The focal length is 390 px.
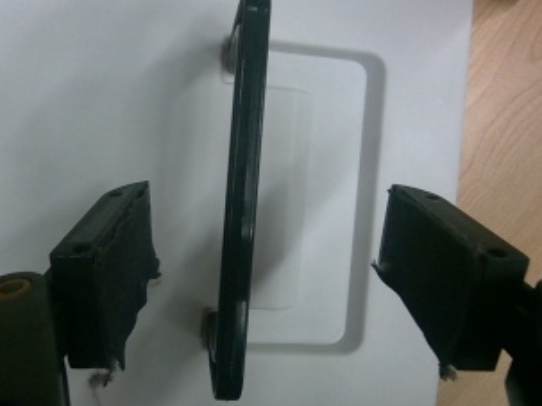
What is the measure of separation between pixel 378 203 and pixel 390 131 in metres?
0.027

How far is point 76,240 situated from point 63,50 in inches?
3.55

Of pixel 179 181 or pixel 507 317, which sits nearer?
pixel 507 317

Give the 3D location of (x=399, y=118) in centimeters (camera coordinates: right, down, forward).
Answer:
(4.8, -3.2, 15.1)

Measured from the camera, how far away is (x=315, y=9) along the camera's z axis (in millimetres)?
144

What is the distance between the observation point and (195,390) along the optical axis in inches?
5.62

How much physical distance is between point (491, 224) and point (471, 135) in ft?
0.137

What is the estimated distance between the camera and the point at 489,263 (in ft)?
0.238

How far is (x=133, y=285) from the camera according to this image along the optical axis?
0.282 ft

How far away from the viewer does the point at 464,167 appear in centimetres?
18.3

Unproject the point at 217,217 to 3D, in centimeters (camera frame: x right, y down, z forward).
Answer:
(-2.0, 0.5, 14.1)

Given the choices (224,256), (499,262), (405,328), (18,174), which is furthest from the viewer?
(405,328)

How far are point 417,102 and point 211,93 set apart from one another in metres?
0.077

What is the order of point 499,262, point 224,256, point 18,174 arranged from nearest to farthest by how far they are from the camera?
point 499,262 → point 224,256 → point 18,174

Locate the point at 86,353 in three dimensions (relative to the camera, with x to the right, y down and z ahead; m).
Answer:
(-0.035, 0.028, 0.070)

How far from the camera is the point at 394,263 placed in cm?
10.2

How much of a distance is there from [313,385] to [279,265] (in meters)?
0.048

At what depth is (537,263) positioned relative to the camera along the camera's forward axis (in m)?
0.192

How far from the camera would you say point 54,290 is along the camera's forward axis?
0.066m

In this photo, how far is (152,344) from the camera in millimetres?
139

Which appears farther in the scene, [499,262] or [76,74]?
[76,74]

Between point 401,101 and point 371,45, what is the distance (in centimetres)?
2.4

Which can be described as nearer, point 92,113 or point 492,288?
point 492,288
